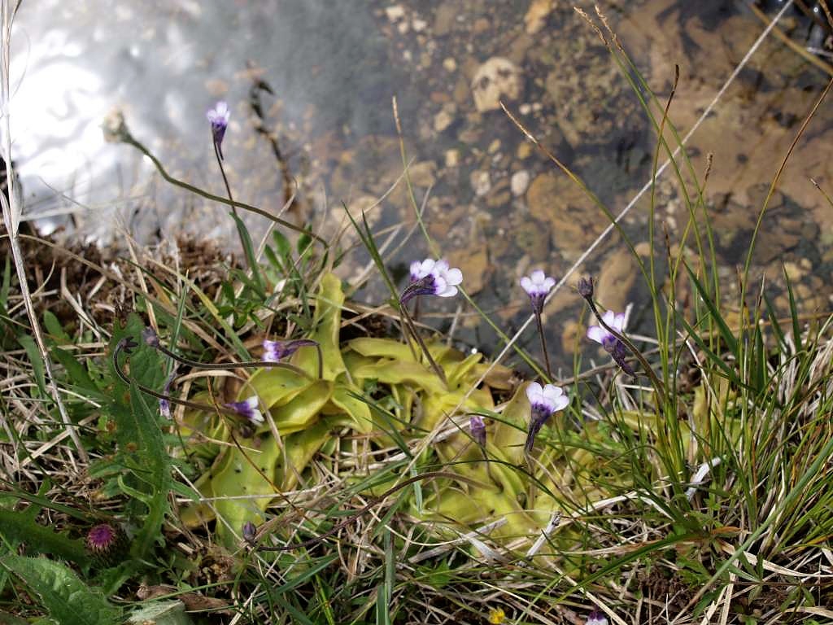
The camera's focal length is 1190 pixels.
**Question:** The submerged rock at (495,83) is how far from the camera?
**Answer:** Depth: 50.4 cm.

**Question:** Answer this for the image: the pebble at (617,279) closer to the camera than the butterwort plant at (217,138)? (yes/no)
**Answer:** No

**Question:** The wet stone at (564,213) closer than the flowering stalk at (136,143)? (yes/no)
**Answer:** No

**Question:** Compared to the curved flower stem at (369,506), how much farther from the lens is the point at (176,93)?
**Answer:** Roughly 15.4 cm farther from the camera.

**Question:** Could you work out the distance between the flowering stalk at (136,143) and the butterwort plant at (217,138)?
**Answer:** It's about 4.1 cm.

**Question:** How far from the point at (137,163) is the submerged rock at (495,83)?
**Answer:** Just about 16.2 cm.

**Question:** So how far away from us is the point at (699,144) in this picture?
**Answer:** I'd say 48.5 cm.

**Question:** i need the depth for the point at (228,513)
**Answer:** I'd estimate 43.1 cm.

